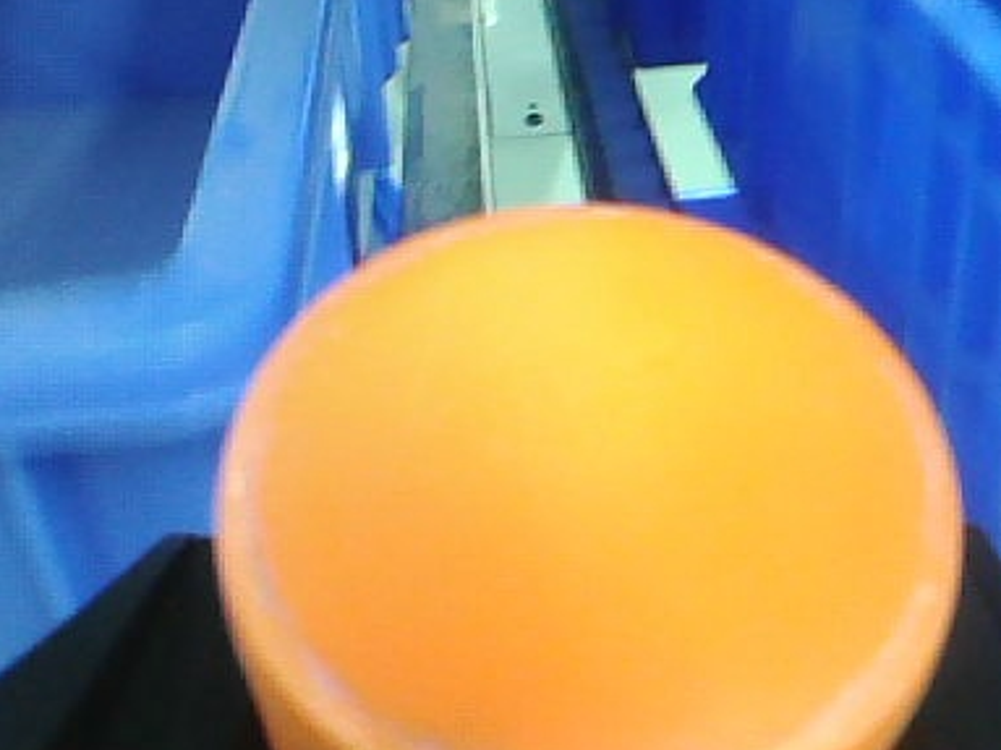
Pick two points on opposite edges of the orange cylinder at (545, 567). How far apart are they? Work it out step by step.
Actual span ≈ 4.6 cm
Edge pixels: (218, 567), (960, 567)
Span in the image = 960 - 218 = 742 px
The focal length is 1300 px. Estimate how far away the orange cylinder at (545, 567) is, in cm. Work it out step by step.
Distance from the camera = focal length · actual span / span in the image = 1300 · 4.6 / 742 = 8.1 cm
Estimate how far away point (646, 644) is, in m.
0.07
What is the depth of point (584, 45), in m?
0.67
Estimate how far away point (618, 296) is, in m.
0.09
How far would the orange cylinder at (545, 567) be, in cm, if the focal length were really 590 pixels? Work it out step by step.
Distance from the camera = focal length · actual span / span in the image = 590 · 4.6 / 742 = 3.7 cm
